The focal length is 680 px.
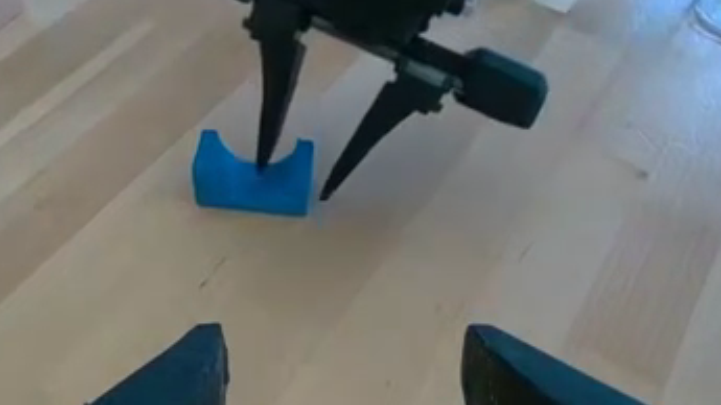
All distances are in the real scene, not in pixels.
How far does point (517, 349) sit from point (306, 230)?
0.906 feet

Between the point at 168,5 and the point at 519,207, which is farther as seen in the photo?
the point at 168,5

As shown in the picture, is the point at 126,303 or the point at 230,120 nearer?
the point at 126,303

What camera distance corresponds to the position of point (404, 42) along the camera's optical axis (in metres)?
0.329

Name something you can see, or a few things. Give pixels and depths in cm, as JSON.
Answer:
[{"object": "notch", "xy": [251, 176], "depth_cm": 36.5}]

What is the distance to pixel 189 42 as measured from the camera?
0.451 m

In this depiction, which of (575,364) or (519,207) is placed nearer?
(575,364)

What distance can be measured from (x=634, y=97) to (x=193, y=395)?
44.0 centimetres

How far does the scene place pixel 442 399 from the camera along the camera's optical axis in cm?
31.2

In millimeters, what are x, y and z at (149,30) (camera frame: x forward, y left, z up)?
(455, 145, 118)

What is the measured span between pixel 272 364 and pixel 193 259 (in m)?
0.072

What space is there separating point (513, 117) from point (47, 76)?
0.945ft

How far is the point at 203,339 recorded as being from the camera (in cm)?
9.7

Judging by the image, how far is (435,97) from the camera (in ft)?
1.091

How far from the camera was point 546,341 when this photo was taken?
1.112 ft

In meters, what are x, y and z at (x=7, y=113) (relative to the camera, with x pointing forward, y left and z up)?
(0.393, 0.216, 0.055)

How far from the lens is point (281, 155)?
0.396m

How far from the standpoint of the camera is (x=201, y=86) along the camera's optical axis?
1.397 ft
